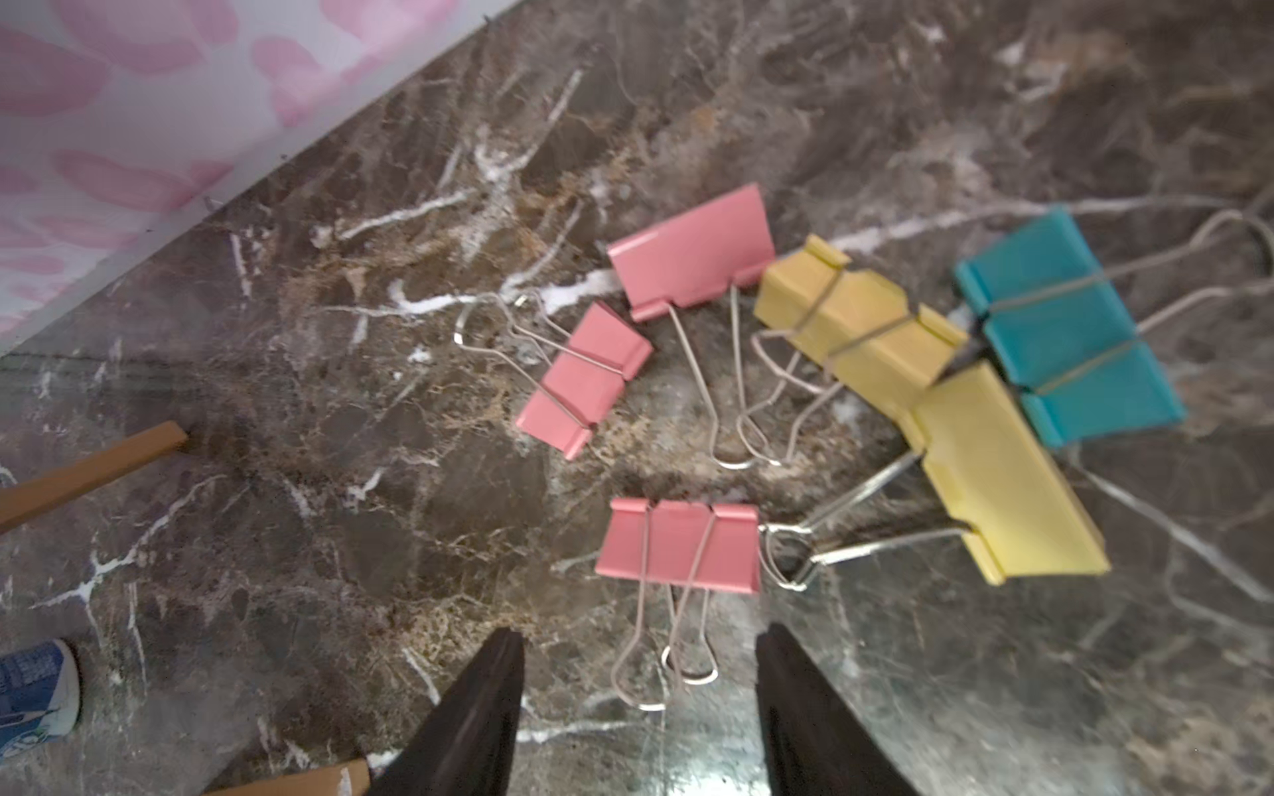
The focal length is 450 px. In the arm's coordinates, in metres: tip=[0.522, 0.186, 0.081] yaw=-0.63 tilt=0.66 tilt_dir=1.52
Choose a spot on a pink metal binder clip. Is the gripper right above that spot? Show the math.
Pink metal binder clip: pixel (679, 544)
Where the gripper would land: (690, 591)
Error right in the image ≈ -0.005 m
Error up in the image ≈ 0.011 m
Image right, in the arm's axes = (cos(yaw), sin(yaw)) = (cos(-0.63), sin(-0.63)) = (0.808, -0.589)
Image up, in the arm's axes = (-sin(yaw), cos(yaw)) = (0.589, 0.808)
Move = error right * image right + error up * image up = -0.005 * (0.808, -0.589) + 0.011 * (0.589, 0.808) = (0.002, 0.012) m
Target = tip + move = (0.522, 0.186) + (0.002, 0.012) = (0.524, 0.198) m
Length of the move = sqrt(0.002^2 + 0.012^2) = 0.012 m
Lined up (within 0.02 m)? 0.012 < 0.02, so yes
